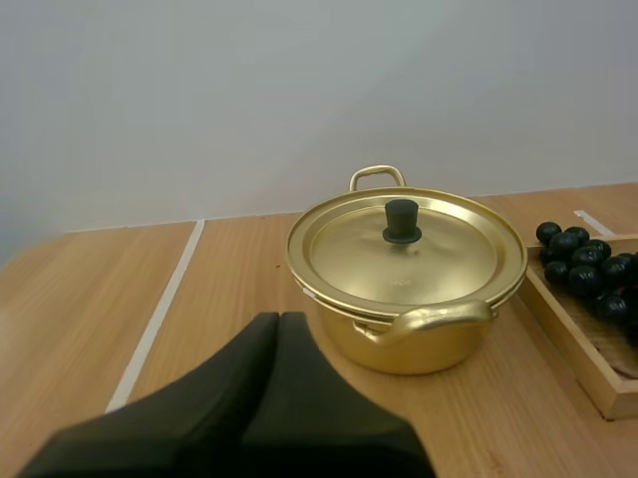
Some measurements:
### Work out how much farther the spot at (316, 180) lies from the camera than the lid at (408, 248) does.
211 millimetres

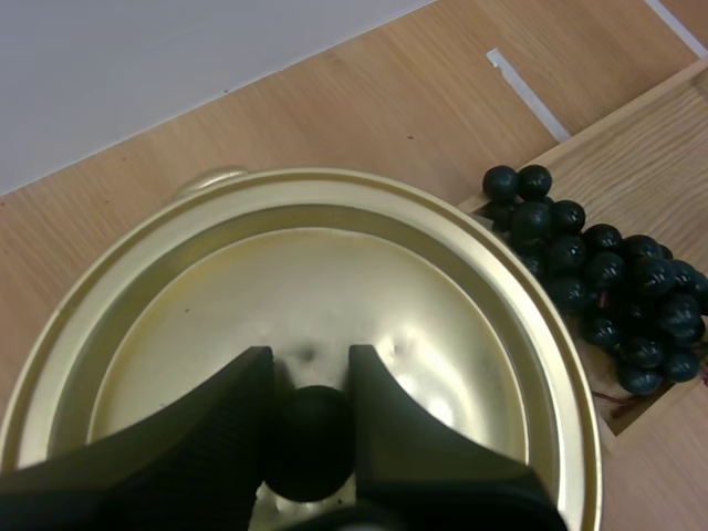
### Work out how much farther the wooden tray at (664, 105) lies from the camera than the gold lid at (300, 321) does.
175 millimetres

